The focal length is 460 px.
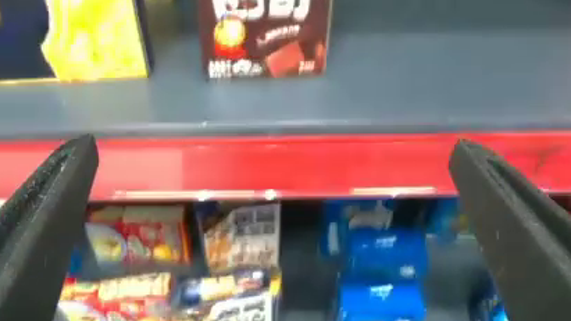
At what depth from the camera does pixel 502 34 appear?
0.39 meters

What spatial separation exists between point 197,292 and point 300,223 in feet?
0.89

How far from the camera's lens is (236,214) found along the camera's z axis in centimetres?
56.9

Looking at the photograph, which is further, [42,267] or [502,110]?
[502,110]

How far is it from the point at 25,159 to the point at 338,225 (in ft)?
1.48

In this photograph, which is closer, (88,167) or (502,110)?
(88,167)

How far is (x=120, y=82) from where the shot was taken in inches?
12.40

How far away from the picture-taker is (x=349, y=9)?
1.353 ft

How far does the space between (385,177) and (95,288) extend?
396 millimetres

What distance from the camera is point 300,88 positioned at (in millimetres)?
318

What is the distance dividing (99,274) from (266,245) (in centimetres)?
25.1

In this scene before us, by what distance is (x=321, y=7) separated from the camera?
0.30 meters

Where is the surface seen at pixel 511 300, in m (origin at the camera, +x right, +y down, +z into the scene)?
(0.046, 0.029, 0.097)

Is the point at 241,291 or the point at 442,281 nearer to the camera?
the point at 241,291

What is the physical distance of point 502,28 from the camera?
39.2 centimetres

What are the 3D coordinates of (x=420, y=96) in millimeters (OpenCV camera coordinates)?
(89, -42, 317)

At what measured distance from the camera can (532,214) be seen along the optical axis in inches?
3.89
